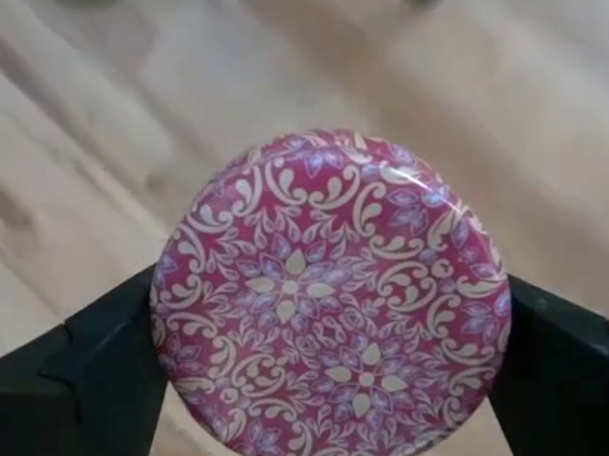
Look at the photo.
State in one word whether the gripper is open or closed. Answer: Open
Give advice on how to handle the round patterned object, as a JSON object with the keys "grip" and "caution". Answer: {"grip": "Hold it by opposite sides of its rim with gentle, even pressure.", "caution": "Its glossy surface may be slippery, so avoid sudden movements."}
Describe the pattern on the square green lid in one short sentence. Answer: The patterned object is actually round and pink, with cream and pale purple flowers and scrolls.
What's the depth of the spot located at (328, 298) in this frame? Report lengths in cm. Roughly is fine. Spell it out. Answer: eight centimetres
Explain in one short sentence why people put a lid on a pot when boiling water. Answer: A lid traps heat and steam, so the water boils faster.
